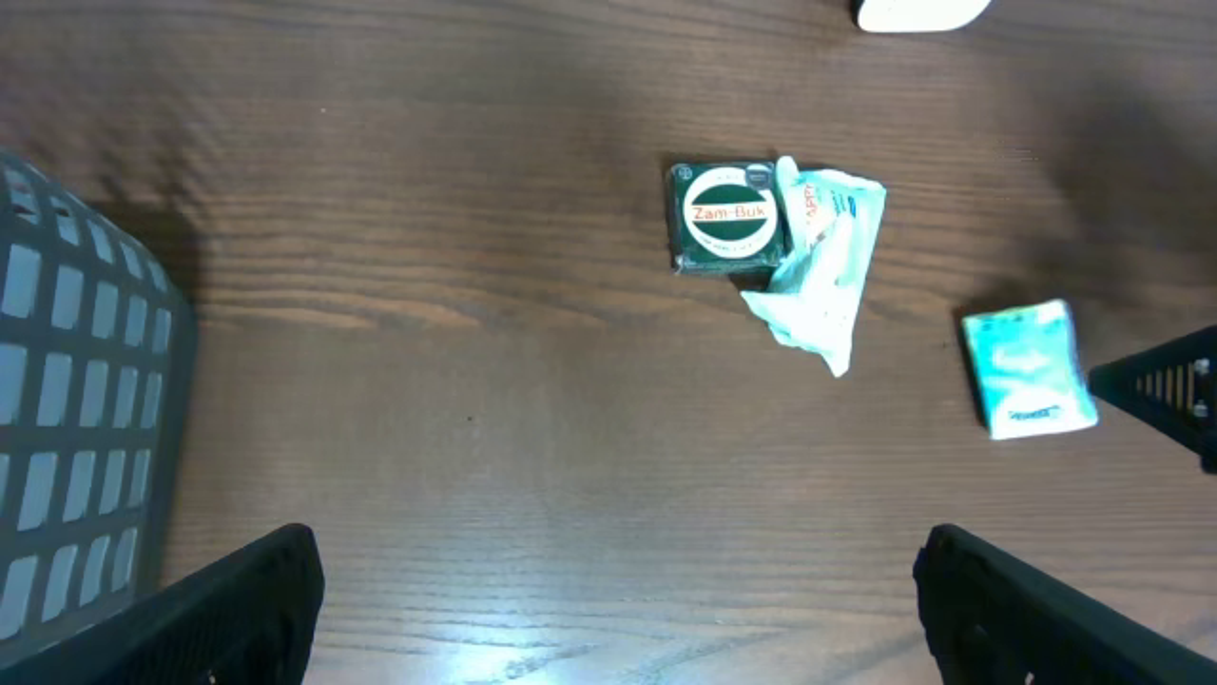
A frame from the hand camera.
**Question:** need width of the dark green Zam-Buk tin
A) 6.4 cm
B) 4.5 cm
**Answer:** A) 6.4 cm

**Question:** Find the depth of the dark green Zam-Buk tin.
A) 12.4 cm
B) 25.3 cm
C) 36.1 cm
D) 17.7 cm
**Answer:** C) 36.1 cm

